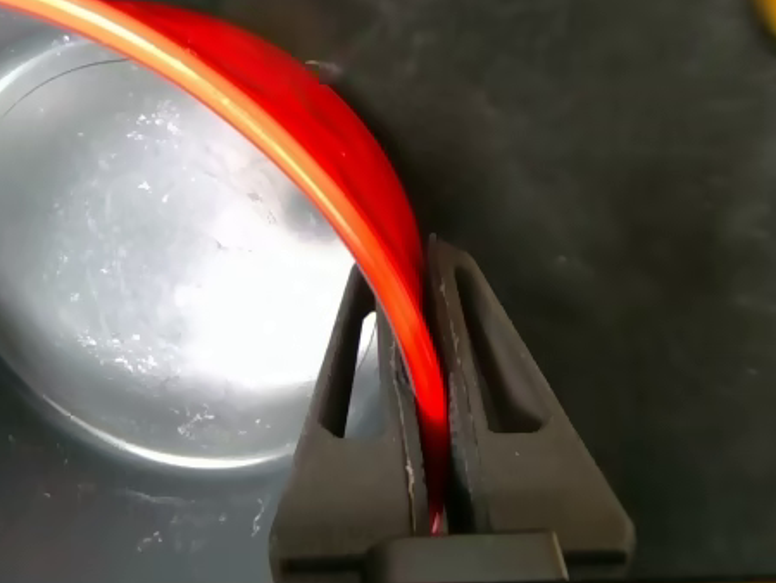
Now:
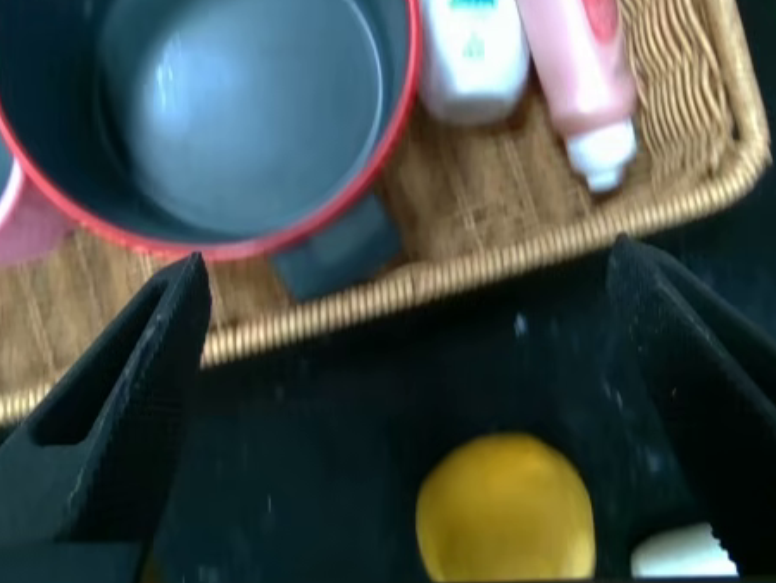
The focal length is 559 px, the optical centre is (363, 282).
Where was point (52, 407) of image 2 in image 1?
on the gripper
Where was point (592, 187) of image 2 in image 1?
out of view
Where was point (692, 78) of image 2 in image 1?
out of view
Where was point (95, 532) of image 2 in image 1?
on the gripper
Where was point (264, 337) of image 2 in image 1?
out of view
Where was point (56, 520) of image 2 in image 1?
on the gripper
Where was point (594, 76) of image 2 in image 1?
out of view
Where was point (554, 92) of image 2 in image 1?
out of view
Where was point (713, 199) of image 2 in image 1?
out of view
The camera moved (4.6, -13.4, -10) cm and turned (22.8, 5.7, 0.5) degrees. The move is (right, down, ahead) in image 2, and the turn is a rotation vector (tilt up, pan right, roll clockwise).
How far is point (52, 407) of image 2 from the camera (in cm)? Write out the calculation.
Match in image 1: it moves with the camera, so can't triangulate
Depth ≈ 8.0 cm
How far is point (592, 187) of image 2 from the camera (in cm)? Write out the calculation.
Match in image 1: out of view, so can't triangulate
Depth ≈ 24.2 cm
